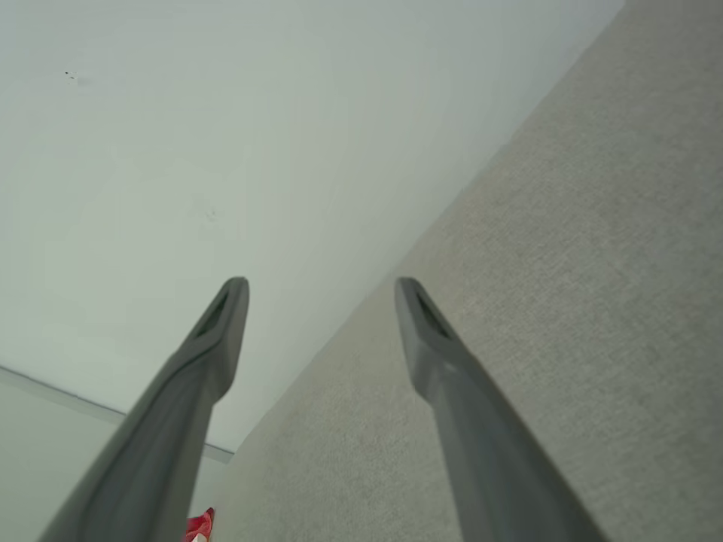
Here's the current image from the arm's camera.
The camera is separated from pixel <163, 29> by 45.8 cm.
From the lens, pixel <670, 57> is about 24.9 cm away.
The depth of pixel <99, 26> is 45.0 cm.
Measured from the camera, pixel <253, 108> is 51.5 cm away.
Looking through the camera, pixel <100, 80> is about 48.7 cm away.
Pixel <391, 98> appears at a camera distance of 51.5 cm.
